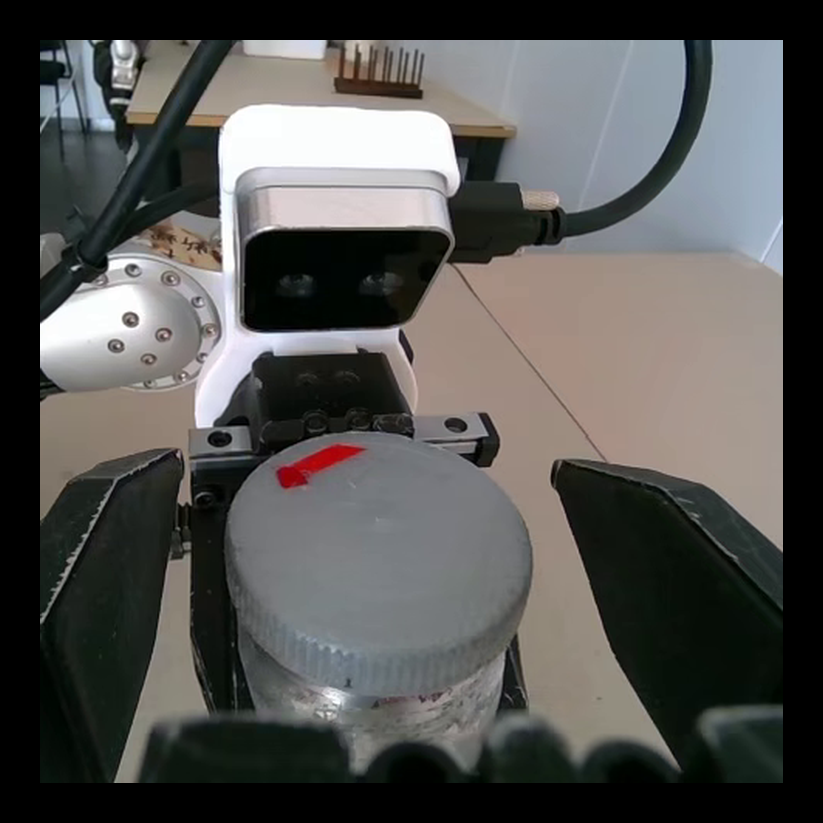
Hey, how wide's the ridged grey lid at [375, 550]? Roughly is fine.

4 centimetres

